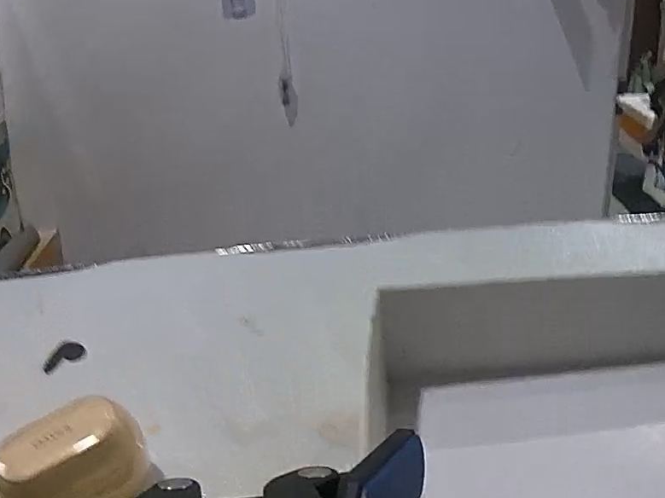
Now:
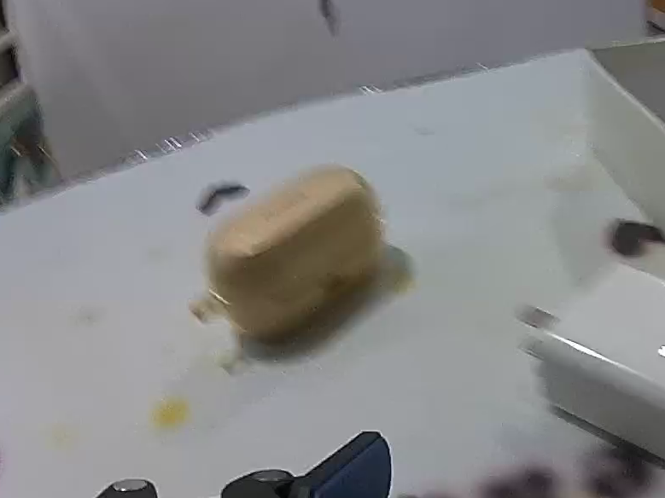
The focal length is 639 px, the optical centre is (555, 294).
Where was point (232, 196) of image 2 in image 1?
[74, 358]
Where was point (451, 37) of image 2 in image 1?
[407, 144]
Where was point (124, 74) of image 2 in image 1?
[89, 127]
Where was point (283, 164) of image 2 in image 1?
[125, 330]
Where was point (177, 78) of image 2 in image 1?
[137, 141]
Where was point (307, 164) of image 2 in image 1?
[142, 338]
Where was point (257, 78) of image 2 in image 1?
[213, 155]
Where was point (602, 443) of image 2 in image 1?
out of view
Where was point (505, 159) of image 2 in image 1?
[300, 383]
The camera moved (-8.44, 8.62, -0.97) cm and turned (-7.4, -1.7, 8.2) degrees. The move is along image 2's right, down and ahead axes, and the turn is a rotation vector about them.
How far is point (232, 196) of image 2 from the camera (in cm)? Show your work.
In image 1: (74, 358)
Lens distortion: too large to triangulate
Estimated depth ≈ 29.9 cm
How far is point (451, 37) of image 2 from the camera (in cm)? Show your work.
In image 1: (407, 144)
Lens distortion: too large to triangulate
Estimated depth ≈ 99.8 cm
